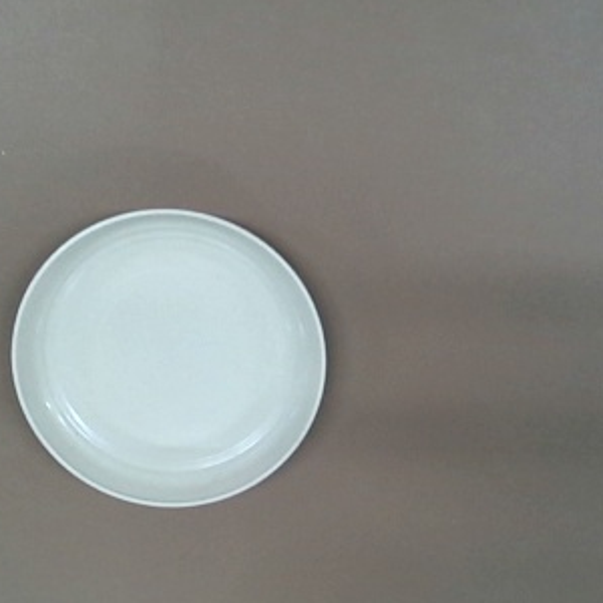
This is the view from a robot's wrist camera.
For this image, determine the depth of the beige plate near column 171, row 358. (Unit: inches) Approx. 20.3 inches.
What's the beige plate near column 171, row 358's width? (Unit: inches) Approx. 7.9 inches.
